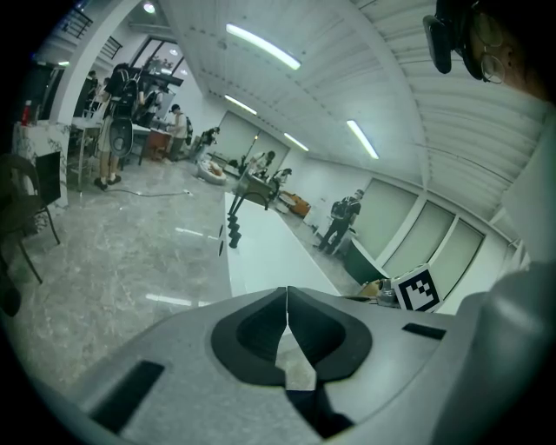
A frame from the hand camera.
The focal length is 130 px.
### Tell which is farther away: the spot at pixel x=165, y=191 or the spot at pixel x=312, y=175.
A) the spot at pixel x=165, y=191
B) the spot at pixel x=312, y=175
B

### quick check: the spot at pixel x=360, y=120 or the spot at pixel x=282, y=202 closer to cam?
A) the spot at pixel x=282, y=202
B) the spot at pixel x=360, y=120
B

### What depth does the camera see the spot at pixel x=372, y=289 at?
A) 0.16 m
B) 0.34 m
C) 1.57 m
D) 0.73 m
C

